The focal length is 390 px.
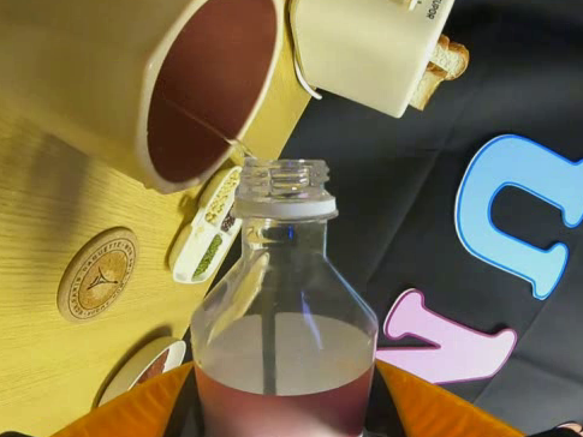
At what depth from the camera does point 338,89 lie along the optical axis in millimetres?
488

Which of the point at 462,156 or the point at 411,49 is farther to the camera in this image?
the point at 462,156

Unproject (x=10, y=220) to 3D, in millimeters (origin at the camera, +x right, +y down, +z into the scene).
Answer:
(-128, 3, 147)

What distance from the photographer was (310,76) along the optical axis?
19.27 inches

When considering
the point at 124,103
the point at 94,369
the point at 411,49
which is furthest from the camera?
the point at 411,49

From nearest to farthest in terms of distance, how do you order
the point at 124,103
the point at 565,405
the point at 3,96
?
1. the point at 124,103
2. the point at 3,96
3. the point at 565,405

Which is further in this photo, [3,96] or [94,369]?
[94,369]

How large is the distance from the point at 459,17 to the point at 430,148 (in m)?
0.358

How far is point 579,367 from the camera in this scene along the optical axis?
65.2 cm

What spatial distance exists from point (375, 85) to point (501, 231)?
1.435 ft

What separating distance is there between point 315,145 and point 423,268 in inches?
12.83

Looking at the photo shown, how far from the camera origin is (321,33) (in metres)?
0.364

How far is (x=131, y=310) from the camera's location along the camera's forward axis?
0.319 m

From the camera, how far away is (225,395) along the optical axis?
105 mm

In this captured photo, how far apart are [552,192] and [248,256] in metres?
0.767

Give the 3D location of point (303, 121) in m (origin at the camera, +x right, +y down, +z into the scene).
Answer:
(0.022, -0.205, 0.709)

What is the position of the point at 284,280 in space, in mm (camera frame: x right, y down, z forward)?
(-2, 20, 107)

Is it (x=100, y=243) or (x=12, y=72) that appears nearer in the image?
(x=12, y=72)

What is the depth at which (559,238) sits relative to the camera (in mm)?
659

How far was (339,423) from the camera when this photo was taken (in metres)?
0.106

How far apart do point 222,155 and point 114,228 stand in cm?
15.3

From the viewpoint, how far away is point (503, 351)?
0.669 metres

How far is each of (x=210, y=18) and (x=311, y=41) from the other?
0.325 meters
